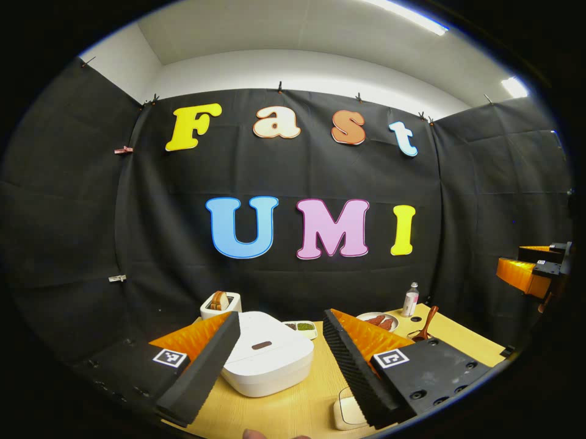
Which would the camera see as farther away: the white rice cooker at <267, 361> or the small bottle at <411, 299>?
The small bottle, by depth.
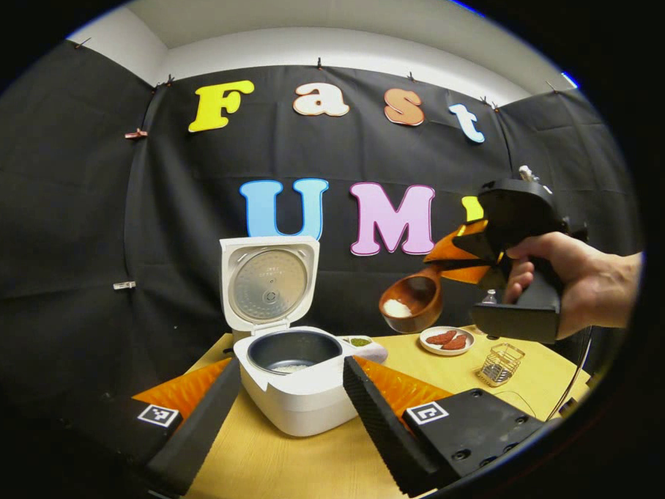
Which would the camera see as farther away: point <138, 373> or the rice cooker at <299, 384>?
Point <138, 373>, by depth.
